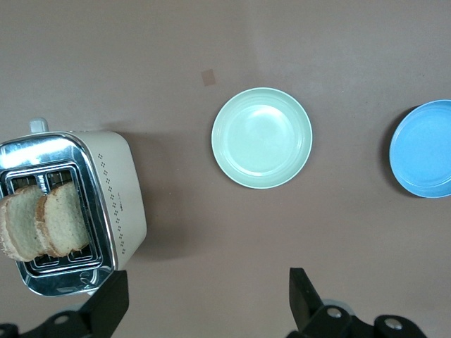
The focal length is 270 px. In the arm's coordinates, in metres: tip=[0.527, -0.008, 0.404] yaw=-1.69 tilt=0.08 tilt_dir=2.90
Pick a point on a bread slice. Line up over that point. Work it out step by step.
Bread slice: at (21, 243)
Where the gripper would land: (224, 170)
Error right in the picture ≈ -0.277 m
Error up in the picture ≈ -0.065 m
Picture right, in the arm's axes = (cos(yaw), sin(yaw)) = (cos(-1.69), sin(-1.69)) = (-0.119, -0.993)
Picture up, in the arm's axes = (-sin(yaw), cos(yaw)) = (0.993, -0.119)
Move = error right × picture right + error up × picture up = -0.277 × (-0.119, -0.993) + (-0.065) × (0.993, -0.119) = (-0.032, 0.283) m
New position = tip + move = (0.527, -0.008) + (-0.032, 0.283) = (0.495, 0.275) m
Distance to move = √((-0.032)² + 0.283²) = 0.285 m
Already lined up (within 0.02 m)? 0.285 ≥ 0.02, so no
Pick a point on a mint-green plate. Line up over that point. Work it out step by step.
Mint-green plate: at (262, 137)
Where the gripper would land: (224, 170)
Error right in the picture ≈ 0.078 m
Error up in the picture ≈ 0.064 m
Picture right, in the arm's axes = (cos(yaw), sin(yaw)) = (cos(-1.69), sin(-1.69)) = (-0.119, -0.993)
Picture up, in the arm's axes = (-sin(yaw), cos(yaw)) = (0.993, -0.119)
Move = error right × picture right + error up × picture up = 0.078 × (-0.119, -0.993) + 0.064 × (0.993, -0.119) = (0.054, -0.085) m
New position = tip + move = (0.527, -0.008) + (0.054, -0.085) = (0.581, -0.093) m
Distance to move = √(0.054² + (-0.085)²) = 0.101 m
Already lined up (within 0.02 m)? 0.101 ≥ 0.02, so no
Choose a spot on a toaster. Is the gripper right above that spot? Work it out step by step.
Toaster: at (46, 158)
Where the gripper would land: (224, 170)
Error right in the picture ≈ -0.249 m
Error up in the picture ≈ 0.048 m
Picture right, in the arm's axes = (cos(yaw), sin(yaw)) = (cos(-1.69), sin(-1.69)) = (-0.119, -0.993)
Picture up, in the arm's axes = (-sin(yaw), cos(yaw)) = (0.993, -0.119)
Move = error right × picture right + error up × picture up = -0.249 × (-0.119, -0.993) + 0.048 × (0.993, -0.119) = (0.077, 0.242) m
New position = tip + move = (0.527, -0.008) + (0.077, 0.242) = (0.604, 0.234) m
Distance to move = √(0.077² + 0.242²) = 0.254 m
Lined up (within 0.02 m)? 0.254 ≥ 0.02, so no
